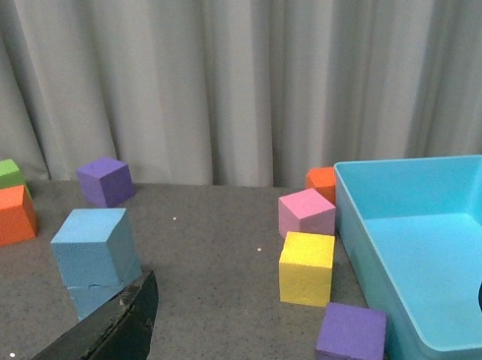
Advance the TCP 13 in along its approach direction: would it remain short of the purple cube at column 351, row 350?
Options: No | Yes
No
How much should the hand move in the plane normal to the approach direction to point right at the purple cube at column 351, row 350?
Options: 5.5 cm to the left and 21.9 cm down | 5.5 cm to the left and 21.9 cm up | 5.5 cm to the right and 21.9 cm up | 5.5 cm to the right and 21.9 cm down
5.5 cm to the right and 21.9 cm down
